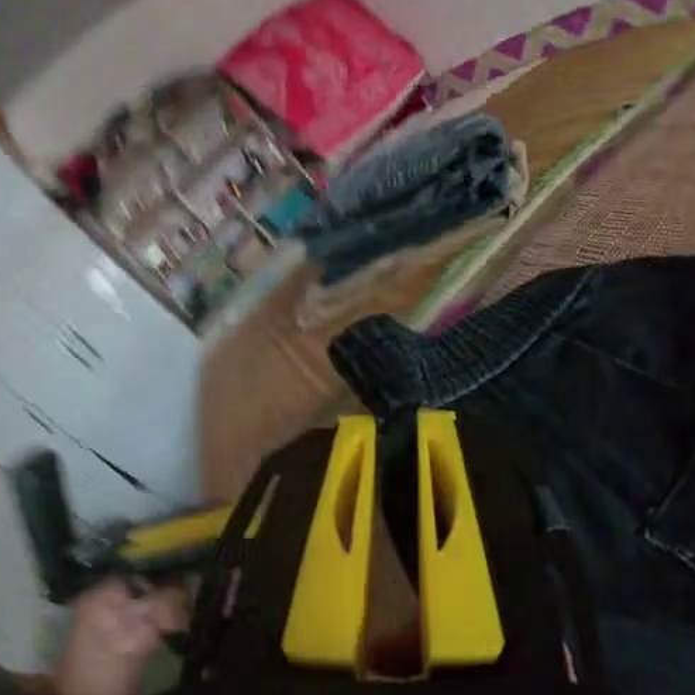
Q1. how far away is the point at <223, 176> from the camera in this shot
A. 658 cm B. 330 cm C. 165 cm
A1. B

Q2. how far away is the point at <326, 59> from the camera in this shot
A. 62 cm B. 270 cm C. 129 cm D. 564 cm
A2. B

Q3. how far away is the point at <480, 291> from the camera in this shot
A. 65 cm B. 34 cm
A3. A

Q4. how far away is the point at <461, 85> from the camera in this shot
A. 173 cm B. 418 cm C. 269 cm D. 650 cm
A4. C

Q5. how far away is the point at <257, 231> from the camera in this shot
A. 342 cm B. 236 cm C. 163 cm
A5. A

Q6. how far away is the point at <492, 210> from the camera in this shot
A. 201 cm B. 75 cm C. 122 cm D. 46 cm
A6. B

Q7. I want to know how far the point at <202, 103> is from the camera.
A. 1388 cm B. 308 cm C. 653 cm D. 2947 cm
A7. B

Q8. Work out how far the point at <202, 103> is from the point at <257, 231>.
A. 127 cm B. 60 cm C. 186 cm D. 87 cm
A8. A

